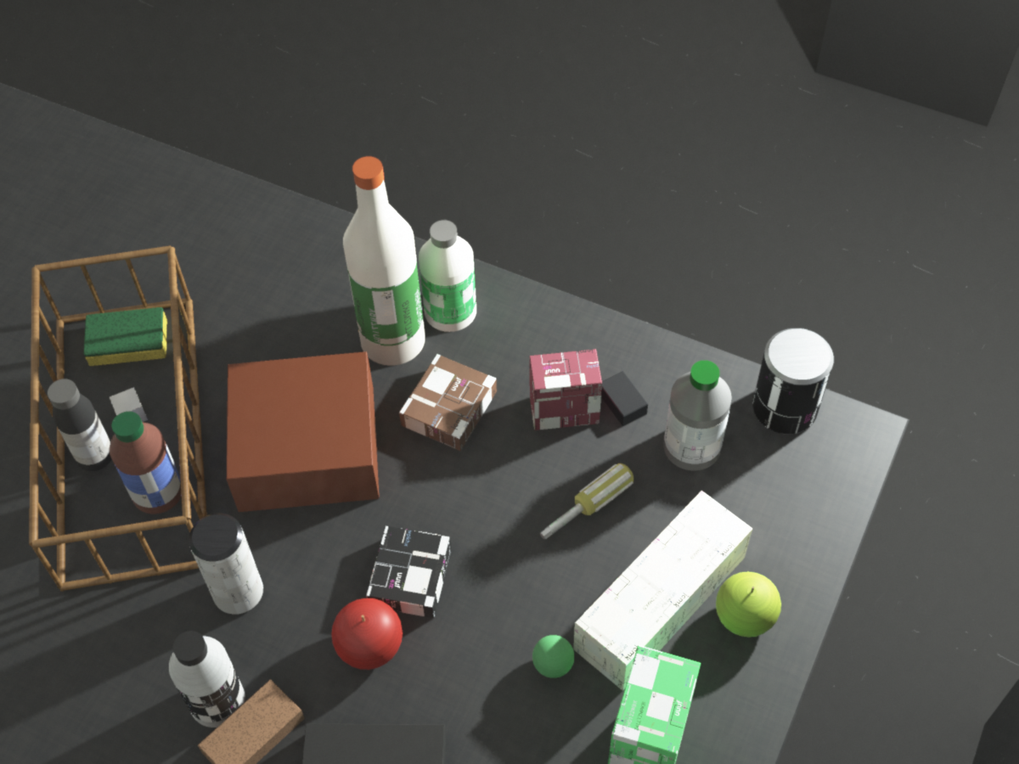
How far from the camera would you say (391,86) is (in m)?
2.894

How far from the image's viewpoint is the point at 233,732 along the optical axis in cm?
140.6

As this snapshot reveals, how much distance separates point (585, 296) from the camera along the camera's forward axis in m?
2.595

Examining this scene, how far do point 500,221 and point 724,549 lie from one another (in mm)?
1344

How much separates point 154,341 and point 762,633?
767mm

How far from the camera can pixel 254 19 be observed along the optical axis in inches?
118.45

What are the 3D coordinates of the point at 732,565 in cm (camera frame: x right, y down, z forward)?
(23.5, 19.3, 150.3)

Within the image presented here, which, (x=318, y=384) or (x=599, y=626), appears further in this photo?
(x=318, y=384)

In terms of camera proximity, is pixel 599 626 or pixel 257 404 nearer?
pixel 599 626

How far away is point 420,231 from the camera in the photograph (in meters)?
2.685

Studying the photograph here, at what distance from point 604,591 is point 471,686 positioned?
0.174 m

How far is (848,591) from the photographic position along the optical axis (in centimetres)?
226.7

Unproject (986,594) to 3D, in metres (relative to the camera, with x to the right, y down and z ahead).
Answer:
(0.754, 0.336, 2.260)

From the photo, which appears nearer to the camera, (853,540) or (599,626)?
(599,626)

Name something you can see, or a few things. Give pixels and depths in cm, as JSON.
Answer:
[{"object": "box", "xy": [653, 709], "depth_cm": 127.6}, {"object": "sponge", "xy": [125, 336], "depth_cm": 167.1}]

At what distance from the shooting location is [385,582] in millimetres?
1490

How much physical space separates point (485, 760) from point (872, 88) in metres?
1.892

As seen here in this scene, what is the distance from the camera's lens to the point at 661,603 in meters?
1.428
